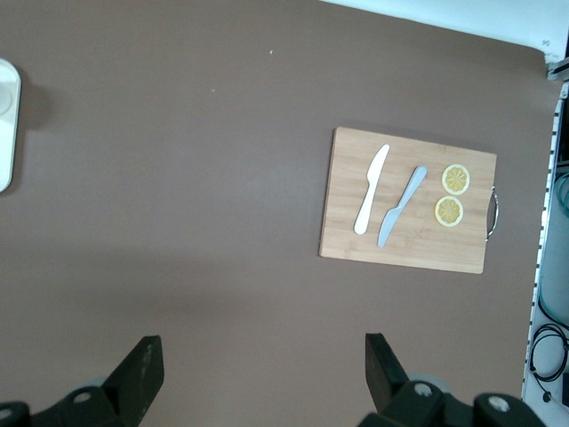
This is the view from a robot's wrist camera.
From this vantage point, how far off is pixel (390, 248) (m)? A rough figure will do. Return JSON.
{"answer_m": 0.65}
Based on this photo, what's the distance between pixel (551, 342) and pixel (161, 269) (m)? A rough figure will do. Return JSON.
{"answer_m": 0.81}
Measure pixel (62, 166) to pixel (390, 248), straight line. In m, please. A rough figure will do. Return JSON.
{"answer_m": 0.59}
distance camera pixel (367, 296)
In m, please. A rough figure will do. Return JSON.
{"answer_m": 0.65}
